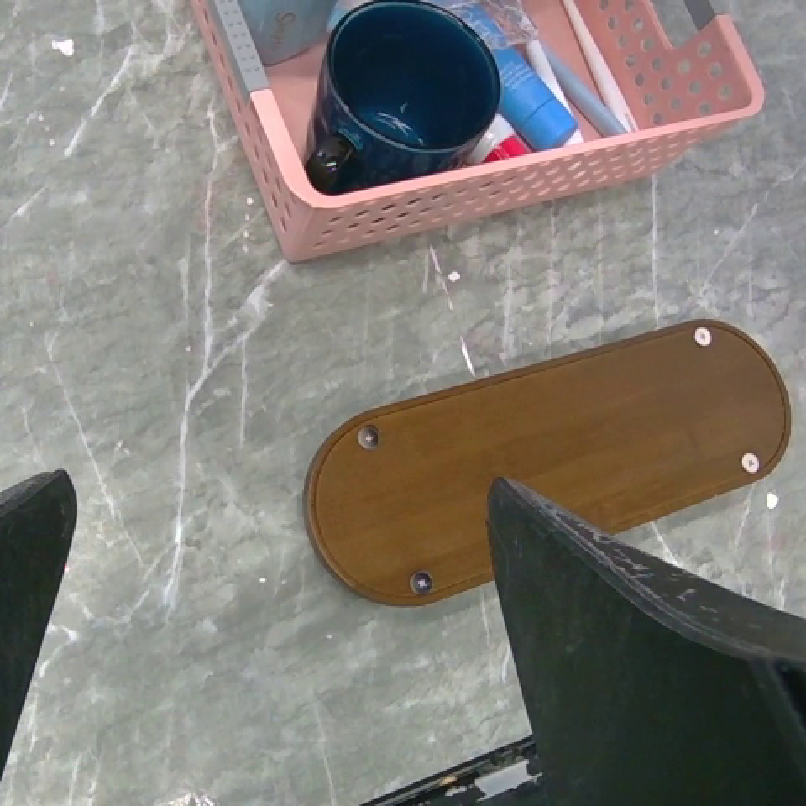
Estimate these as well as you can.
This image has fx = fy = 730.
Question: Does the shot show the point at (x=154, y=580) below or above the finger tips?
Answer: In the shot, the point at (x=154, y=580) is below the finger tips.

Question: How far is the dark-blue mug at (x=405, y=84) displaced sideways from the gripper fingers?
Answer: Just about 5.8 cm right.

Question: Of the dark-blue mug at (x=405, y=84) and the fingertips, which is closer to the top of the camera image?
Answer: The dark-blue mug at (x=405, y=84) is nearer the top of the camera image than the fingertips.

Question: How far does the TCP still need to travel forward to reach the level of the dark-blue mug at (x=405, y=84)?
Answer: Around 31.8 cm forward.

